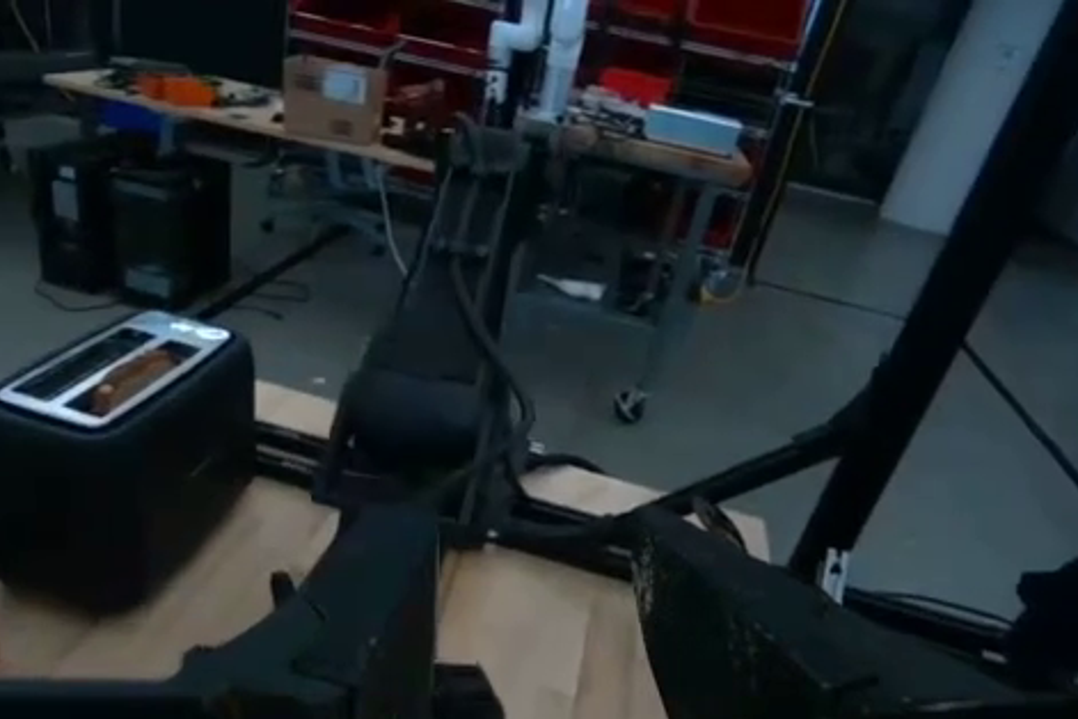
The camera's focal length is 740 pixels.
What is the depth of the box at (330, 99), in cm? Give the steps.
Actual size ≈ 36.7 cm
Edge pixels: (285, 93), (382, 107)
Apparent size = √((382 - 285)² + (107 - 93)²) = 98 px
Distance = focal length × actual size / apparent size = 740 × 36.7 / 98 = 277.1 cm
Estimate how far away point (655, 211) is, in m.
3.480
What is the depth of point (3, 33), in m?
3.439
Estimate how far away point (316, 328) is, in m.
3.149
